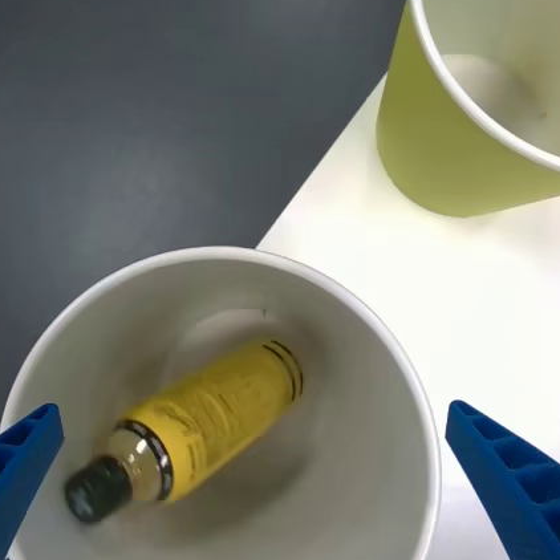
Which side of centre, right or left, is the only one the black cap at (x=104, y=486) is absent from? right
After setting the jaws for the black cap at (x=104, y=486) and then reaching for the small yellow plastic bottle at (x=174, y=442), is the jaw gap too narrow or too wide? too narrow
